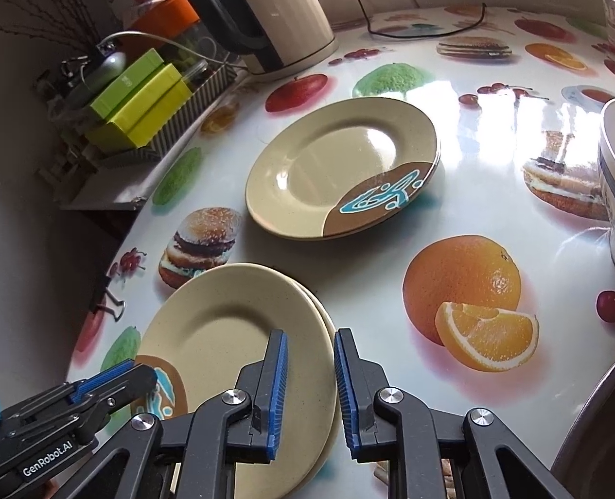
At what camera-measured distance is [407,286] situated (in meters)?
0.153

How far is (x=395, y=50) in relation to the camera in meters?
0.303

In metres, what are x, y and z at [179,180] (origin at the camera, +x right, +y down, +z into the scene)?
(-0.154, -0.085, 0.332)

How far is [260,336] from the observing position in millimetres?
155

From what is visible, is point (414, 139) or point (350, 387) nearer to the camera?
point (350, 387)

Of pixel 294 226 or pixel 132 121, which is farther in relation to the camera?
pixel 132 121

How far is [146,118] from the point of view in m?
0.406

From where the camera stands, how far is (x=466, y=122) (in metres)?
0.195

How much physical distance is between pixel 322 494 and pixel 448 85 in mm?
323

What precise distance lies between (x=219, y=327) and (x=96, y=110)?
0.445 metres

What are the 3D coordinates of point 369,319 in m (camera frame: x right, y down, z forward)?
(0.033, 0.037, 0.153)

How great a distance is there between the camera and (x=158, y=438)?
0.193ft

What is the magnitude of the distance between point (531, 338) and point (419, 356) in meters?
0.059

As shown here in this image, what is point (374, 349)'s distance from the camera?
0.472 ft

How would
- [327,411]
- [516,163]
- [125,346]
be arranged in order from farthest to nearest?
[125,346] > [516,163] > [327,411]

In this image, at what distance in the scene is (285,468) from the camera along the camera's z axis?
100 millimetres

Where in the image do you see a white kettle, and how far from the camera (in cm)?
(269, 4), 28.2 cm
